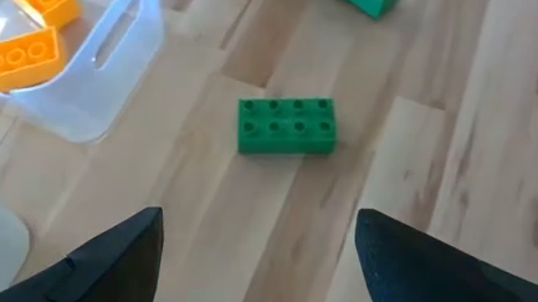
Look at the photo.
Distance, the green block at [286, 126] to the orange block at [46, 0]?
about 22.4 cm
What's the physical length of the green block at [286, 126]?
about 6.2 cm
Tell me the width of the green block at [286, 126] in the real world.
about 3.6 cm
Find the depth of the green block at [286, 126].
about 26.3 cm
